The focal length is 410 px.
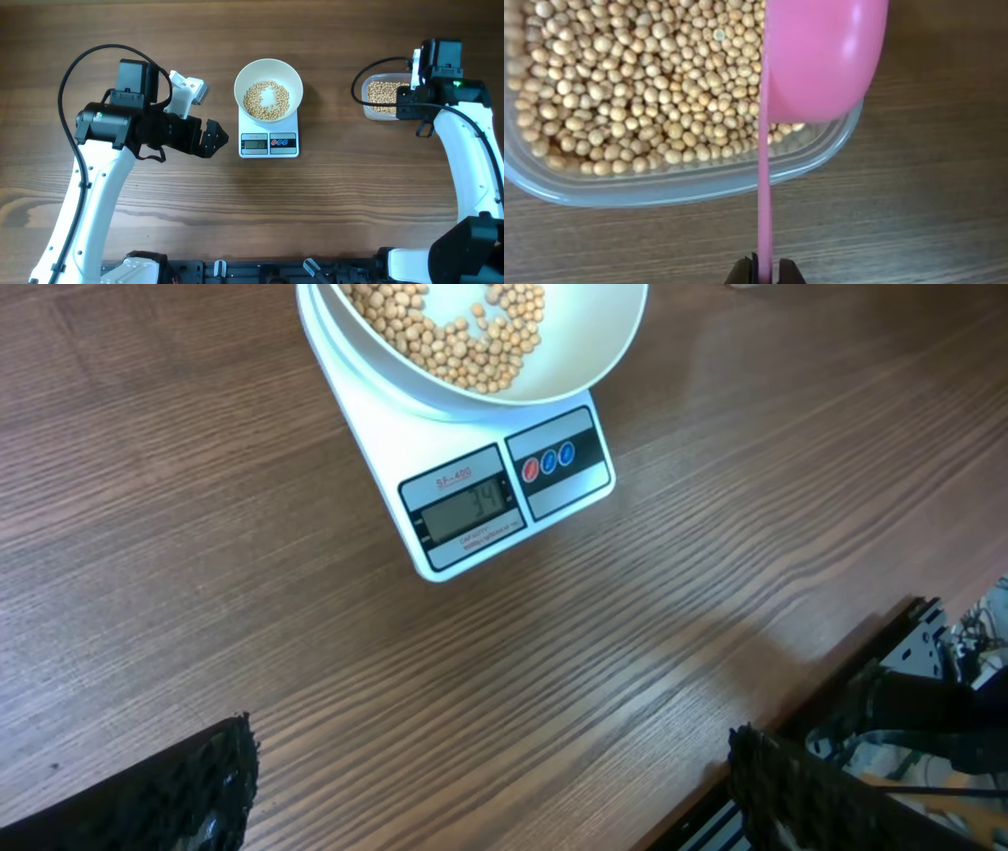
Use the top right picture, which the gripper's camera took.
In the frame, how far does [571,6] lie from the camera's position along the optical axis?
169mm

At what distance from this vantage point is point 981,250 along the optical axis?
298 mm

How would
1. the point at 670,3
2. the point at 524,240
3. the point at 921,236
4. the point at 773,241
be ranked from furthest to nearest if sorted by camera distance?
the point at 921,236
the point at 773,241
the point at 524,240
the point at 670,3

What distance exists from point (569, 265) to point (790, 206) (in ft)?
0.435

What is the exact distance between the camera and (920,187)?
0.282m

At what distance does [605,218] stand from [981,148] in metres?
0.258

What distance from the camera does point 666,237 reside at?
9.64 inches

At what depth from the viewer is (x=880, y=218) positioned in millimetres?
277

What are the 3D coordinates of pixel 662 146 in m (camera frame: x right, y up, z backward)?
(-0.041, -0.002, -0.182)

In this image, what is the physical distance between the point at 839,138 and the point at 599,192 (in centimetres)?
10.6

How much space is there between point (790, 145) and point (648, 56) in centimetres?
7.7

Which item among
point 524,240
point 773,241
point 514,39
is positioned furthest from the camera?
point 773,241

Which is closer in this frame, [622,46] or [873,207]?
[622,46]

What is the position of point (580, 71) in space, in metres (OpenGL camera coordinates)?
(-0.073, 0.030, -0.172)

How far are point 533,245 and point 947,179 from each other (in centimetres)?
26.6

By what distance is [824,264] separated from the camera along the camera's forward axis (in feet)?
0.885

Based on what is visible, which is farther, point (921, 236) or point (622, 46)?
point (921, 236)

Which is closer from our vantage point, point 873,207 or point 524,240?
point 524,240

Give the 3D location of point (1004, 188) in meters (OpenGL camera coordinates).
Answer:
(0.185, -0.035, -0.298)

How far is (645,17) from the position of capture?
0.592 feet

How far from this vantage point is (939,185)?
0.936 ft

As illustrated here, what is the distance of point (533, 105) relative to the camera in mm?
168
